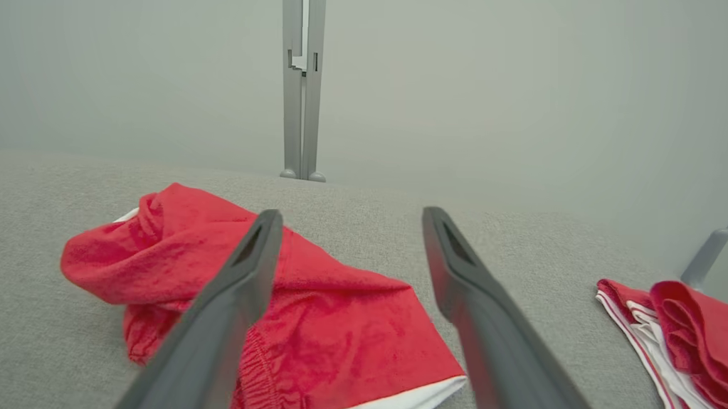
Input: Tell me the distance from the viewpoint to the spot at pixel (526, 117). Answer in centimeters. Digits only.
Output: 73.0
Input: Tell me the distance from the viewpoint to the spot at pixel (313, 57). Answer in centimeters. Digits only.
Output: 68.8
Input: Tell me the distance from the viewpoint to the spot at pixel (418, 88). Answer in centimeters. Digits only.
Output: 71.0
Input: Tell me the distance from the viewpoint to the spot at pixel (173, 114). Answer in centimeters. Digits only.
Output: 75.8
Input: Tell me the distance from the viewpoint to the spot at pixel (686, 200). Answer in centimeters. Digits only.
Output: 80.3
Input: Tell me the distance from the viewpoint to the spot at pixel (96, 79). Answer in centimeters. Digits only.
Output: 72.4
